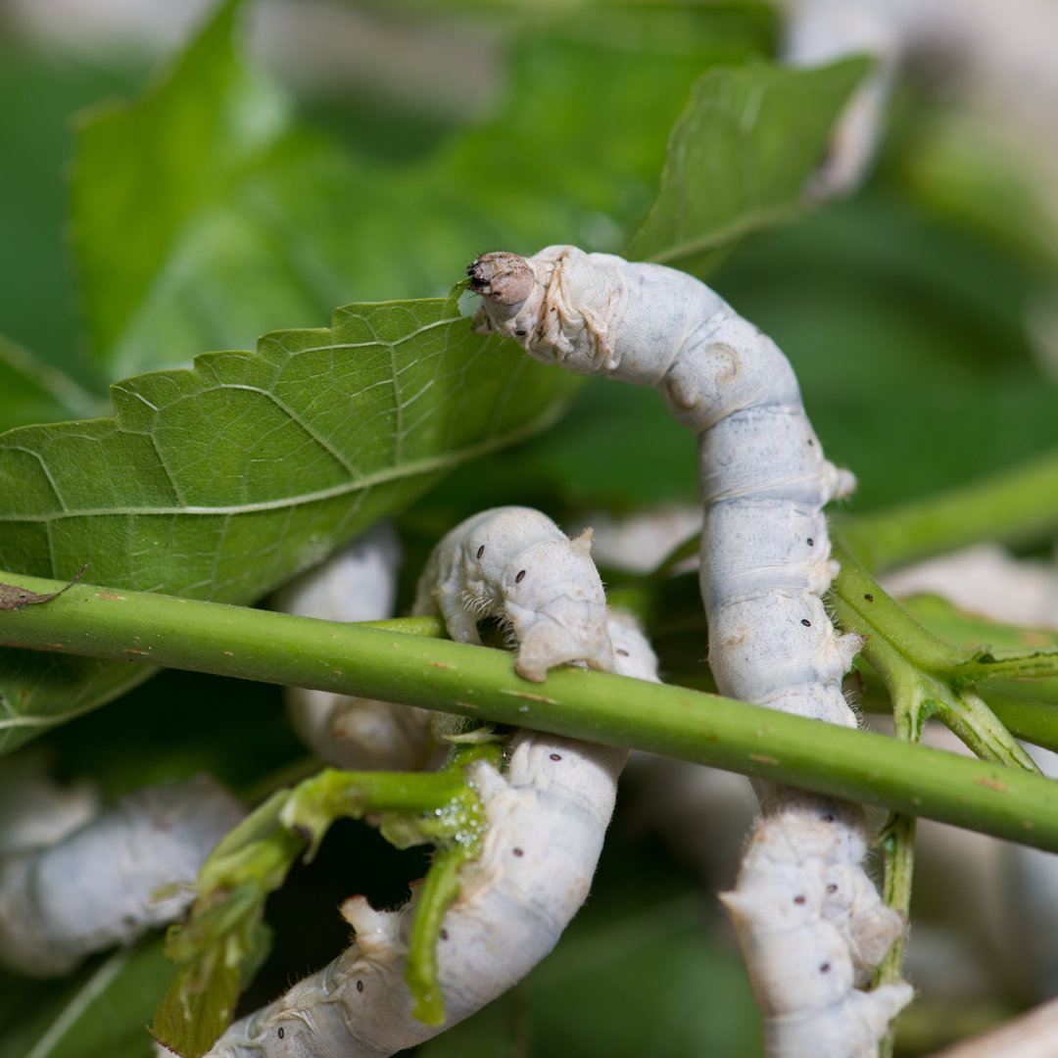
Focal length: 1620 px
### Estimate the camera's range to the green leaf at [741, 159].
13.4 cm

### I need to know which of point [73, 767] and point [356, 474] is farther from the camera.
point [73, 767]

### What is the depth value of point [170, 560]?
11.3 cm

